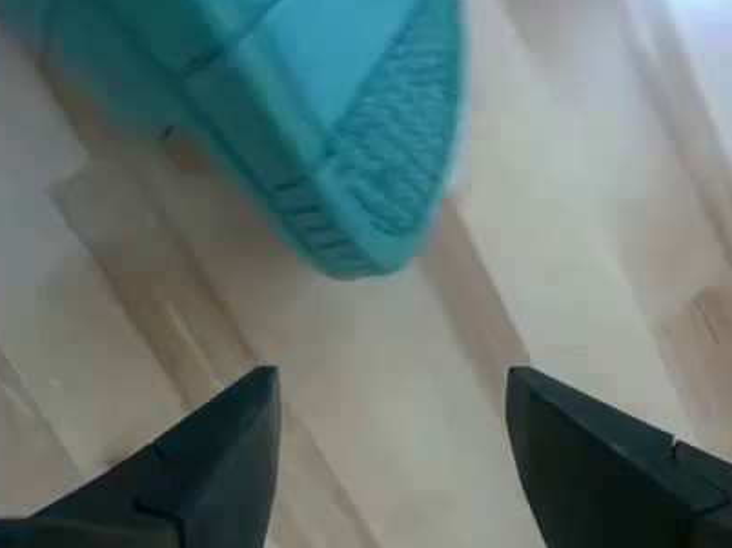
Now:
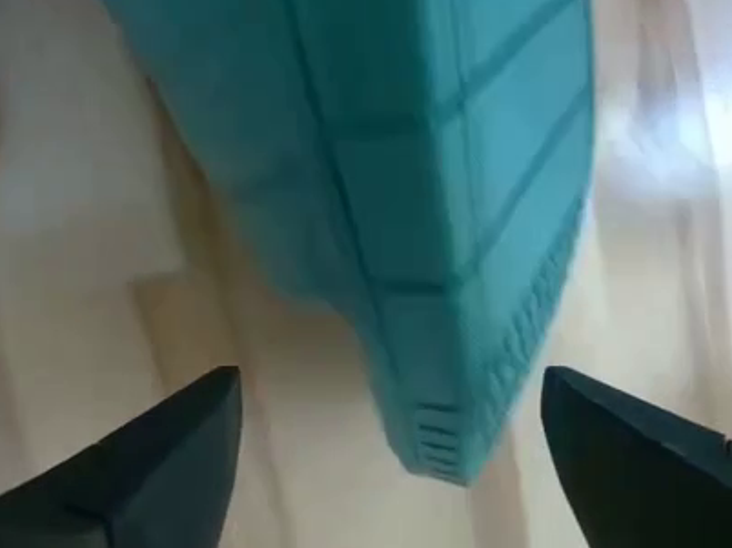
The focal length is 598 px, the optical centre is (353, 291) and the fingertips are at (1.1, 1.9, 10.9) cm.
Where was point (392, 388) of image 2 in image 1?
[262, 199]
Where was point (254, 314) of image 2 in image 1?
[160, 177]
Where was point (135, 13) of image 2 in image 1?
out of view
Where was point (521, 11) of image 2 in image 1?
out of view
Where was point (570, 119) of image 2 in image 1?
out of view
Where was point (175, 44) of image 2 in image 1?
out of view
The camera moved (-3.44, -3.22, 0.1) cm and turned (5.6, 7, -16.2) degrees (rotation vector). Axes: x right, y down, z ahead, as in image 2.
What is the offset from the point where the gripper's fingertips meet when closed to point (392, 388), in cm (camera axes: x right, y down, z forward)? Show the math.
Match in image 1: (262, 199)
Lens distortion: small
Corrected for the turn = (262, 199) rotated by (-5.6, -7, 16.2) degrees = (210, 224)
Shift in x = 210 − 392 = -182 px
Pixels from centre = 210 − 353 = -143 px
Depth = (focal length × move right − pixels from centre × move ahead) ÷ shift = (598 × (-3.44) − (-143) × 0.1) ÷ (-182) = (-2057.12 − (-14.3)) ÷ (-182) = -2042.82 ÷ (-182) = 11.2 cm
Right of the camera = (x − centre x) × depth ÷ focal length = (392 − 353) × 11.2 ÷ 598 = 0.7 cm
Down from the camera = (y − centre y) × depth ÷ focal length = (388 − 291) × 11.2 ÷ 598 = 1.8 cm
Offset = (right, down, depth) − fingertips = (0.7, 1.8, 11.2) − (1.1, 1.9, 10.9) = (-0.4, -0.1, 0.3) cm
Would closing now pinch that exact spot? yes
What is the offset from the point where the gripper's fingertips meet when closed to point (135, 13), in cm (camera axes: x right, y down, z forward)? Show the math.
Match in image 1: out of view, so can't triangulate
Depth by eye ≈ 9.2 cm
Right of the camera = (x − centre x) × depth ÷ focal length = (135 − 353) × 9.2 ÷ 598 = -3.4 cm
Down from the camera = (y − centre y) × depth ÷ focal length = (13 − 291) × 9.2 ÷ 598 = -4.3 cm
Offset = (right, down, depth) − fingertips = (-3.4, -4.3, 9.2) − (1.1, 1.9, 10.9) = (-4.5, -6.2, -1.7) cm
Would closing now pinch that exact spot? no
